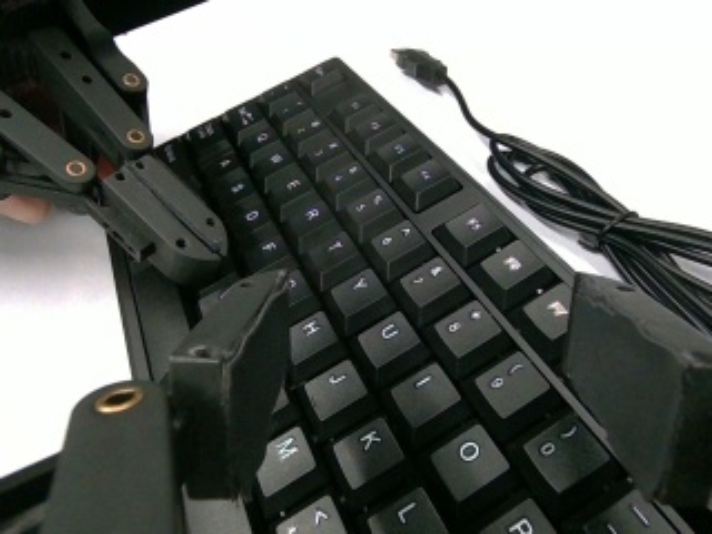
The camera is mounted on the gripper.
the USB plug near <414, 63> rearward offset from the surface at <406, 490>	123 millimetres
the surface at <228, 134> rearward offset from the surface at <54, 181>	73 millimetres
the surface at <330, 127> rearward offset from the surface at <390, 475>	91 millimetres
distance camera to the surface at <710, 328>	125 millimetres
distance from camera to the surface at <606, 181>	171 millimetres
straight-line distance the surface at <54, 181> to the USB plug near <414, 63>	163 millimetres
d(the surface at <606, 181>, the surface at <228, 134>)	158 millimetres
